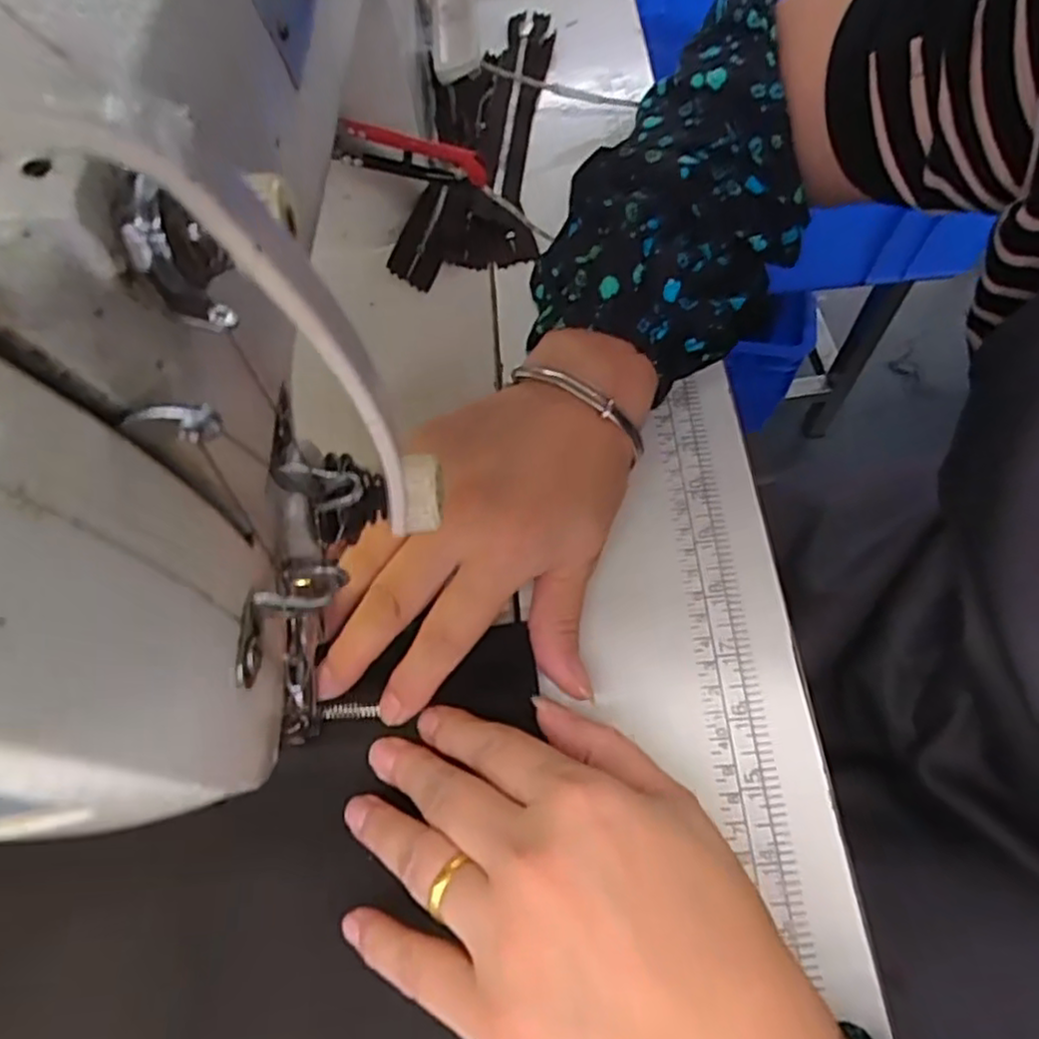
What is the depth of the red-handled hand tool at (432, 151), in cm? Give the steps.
Opposite edges: (337, 138), (488, 175)
True size across the line of sight ≈ 7.5 cm
Size in the image = sqrt((488 - 337)^2 + (175 - 138)^2) = 155 px
Focal length ≈ 710 px
Distance = focal length * true size / size in the image = 710 * 7.5 / 155 = 34.4 cm
